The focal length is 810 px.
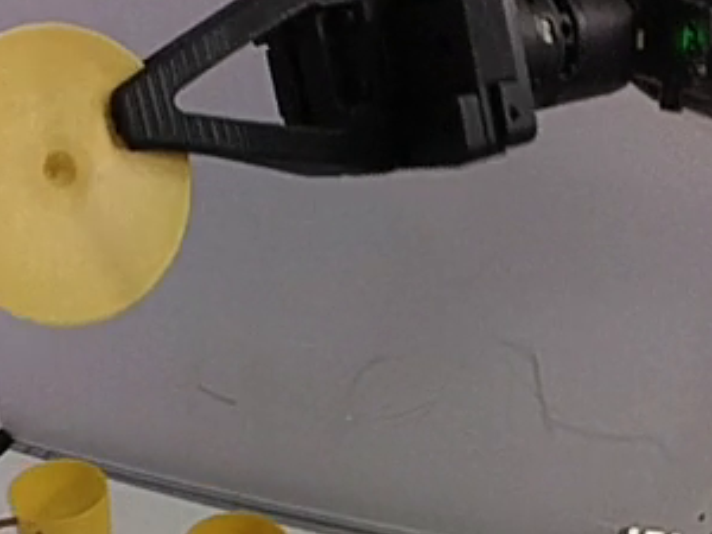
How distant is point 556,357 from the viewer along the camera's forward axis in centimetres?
73.6

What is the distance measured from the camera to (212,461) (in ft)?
2.87

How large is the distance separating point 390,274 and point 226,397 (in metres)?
0.23

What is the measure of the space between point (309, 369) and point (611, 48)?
0.57m

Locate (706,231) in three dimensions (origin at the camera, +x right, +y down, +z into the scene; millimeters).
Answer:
(303, -35, 658)

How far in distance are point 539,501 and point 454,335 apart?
0.21 m

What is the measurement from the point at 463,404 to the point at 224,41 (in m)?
0.62

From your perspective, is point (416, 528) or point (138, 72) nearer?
point (138, 72)

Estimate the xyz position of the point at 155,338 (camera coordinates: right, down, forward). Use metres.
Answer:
(-0.212, 0.073, 0.836)

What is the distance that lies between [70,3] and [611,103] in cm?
50.1

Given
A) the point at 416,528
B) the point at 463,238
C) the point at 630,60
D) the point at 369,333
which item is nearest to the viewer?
the point at 630,60

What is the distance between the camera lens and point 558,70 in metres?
0.27

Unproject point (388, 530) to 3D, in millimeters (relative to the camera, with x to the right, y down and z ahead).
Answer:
(34, 281, 832)

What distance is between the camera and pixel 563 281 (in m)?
0.71

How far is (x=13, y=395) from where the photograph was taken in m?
0.92

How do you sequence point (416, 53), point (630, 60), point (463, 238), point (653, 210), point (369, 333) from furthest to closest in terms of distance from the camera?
1. point (369, 333)
2. point (463, 238)
3. point (653, 210)
4. point (630, 60)
5. point (416, 53)

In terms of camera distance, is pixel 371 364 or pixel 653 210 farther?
pixel 371 364

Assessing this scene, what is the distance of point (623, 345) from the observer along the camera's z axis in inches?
28.17

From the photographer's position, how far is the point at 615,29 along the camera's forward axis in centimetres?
28.1

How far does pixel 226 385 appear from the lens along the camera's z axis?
83.5 cm

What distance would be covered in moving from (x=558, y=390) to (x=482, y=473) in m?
0.12

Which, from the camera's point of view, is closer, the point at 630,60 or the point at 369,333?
the point at 630,60

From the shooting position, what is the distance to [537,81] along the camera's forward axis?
0.852 feet
